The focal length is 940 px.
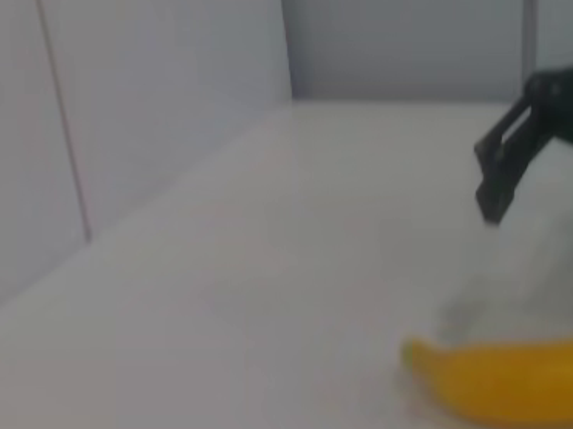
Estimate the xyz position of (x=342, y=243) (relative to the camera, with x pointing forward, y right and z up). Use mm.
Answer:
(591, 35, -18)

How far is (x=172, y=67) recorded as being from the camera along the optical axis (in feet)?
2.343

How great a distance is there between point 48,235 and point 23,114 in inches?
3.14

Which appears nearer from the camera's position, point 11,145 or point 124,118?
point 11,145

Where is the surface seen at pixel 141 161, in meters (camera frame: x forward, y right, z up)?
(0.686, -0.106, 0.039)

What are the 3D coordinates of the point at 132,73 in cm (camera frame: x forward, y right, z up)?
(66.3, -10.9, 10.0)

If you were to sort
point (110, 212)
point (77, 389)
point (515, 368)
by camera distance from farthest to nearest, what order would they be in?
point (110, 212), point (77, 389), point (515, 368)

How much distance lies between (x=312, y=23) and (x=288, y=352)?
496 mm

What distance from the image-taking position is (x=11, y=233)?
0.560 m

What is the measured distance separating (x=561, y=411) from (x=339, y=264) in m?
0.195

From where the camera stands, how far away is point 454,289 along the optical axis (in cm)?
52.2

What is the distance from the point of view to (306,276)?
1.811 ft

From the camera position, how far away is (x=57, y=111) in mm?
590

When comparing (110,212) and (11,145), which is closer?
(11,145)

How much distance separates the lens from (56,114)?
0.589 metres

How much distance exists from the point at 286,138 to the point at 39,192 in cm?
26.2

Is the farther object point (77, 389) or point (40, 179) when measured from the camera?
point (40, 179)

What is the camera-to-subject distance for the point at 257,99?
2.822 ft

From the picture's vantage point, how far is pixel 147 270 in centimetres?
58.2

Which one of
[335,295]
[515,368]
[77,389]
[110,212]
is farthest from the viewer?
[110,212]

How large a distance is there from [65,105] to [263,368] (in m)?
0.232

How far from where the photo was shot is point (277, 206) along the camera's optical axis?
2.145 feet

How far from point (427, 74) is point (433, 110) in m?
0.078
